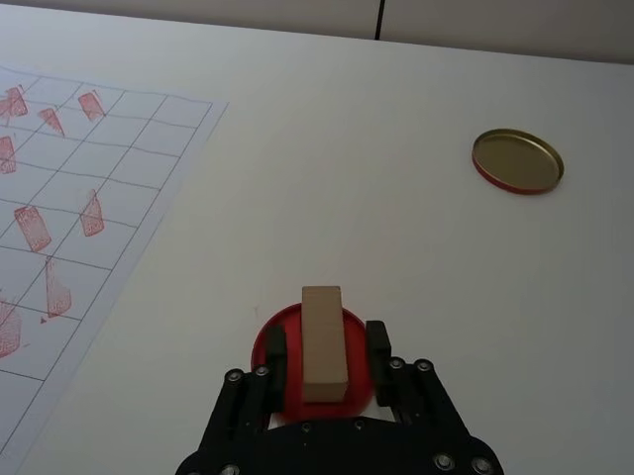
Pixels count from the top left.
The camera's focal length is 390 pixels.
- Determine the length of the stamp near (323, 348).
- 1.9 in, roughly.
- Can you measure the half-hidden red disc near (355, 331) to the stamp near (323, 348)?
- ~2.0 in
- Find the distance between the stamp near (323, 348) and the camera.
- I'd estimate 6.3 in.
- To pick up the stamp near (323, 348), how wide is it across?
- Around 0.7 in, I'd say.
